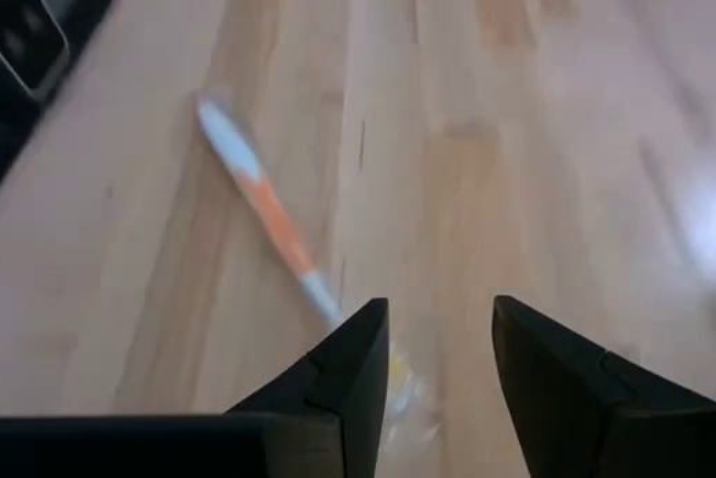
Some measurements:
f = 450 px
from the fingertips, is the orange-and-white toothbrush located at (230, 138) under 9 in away Yes
